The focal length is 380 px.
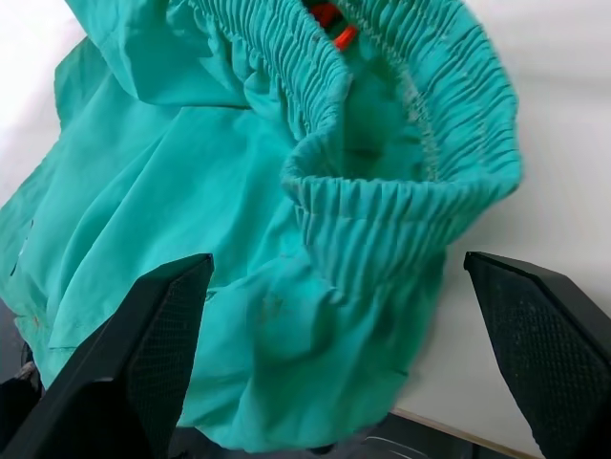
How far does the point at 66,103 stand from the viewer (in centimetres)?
24.3

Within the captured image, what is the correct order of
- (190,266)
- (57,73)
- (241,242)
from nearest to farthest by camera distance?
1. (190,266)
2. (241,242)
3. (57,73)

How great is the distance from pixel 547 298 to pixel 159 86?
170 mm

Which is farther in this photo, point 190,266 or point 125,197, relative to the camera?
point 125,197

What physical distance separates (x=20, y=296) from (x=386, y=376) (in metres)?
0.193

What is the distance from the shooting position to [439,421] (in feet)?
0.353

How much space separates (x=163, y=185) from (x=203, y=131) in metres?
0.030

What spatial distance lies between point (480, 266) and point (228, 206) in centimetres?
9.7

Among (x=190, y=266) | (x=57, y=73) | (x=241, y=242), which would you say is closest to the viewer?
(x=190, y=266)

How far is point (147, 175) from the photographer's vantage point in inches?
6.62

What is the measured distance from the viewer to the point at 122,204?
16.7 cm

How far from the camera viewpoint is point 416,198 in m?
0.071

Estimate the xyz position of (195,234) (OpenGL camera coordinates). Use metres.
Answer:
(-0.042, -0.002, -0.152)

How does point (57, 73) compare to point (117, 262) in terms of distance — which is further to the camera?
point (57, 73)

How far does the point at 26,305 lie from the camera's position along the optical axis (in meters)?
0.193

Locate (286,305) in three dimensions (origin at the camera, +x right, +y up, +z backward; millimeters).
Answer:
(-4, -20, -99)

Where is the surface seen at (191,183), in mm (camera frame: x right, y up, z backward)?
(-47, 20, -163)

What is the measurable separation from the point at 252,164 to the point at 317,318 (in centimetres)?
7.9

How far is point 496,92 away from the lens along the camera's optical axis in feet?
0.276

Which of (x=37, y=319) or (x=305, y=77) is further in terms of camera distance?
(x=37, y=319)

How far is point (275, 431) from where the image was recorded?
10.1cm

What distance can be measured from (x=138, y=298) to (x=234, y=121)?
0.376ft

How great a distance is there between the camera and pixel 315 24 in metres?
0.100
